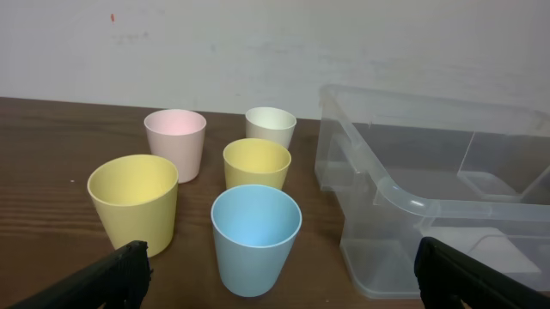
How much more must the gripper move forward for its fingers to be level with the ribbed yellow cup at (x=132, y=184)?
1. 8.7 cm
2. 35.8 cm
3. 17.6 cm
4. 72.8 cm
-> 3. 17.6 cm
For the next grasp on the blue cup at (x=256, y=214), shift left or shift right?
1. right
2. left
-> 2. left
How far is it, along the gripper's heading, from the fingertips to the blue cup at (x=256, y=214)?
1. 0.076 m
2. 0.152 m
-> 2. 0.152 m
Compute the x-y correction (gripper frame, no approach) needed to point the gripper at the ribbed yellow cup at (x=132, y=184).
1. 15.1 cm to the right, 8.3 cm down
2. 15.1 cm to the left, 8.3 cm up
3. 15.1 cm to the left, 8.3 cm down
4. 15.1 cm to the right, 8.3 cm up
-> 3. 15.1 cm to the left, 8.3 cm down
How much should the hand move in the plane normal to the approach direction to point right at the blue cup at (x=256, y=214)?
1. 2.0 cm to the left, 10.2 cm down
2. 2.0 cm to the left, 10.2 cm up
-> 1. 2.0 cm to the left, 10.2 cm down
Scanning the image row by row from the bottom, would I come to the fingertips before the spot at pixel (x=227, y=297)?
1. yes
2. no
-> 2. no
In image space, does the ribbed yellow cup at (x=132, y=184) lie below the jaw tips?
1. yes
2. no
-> 2. no
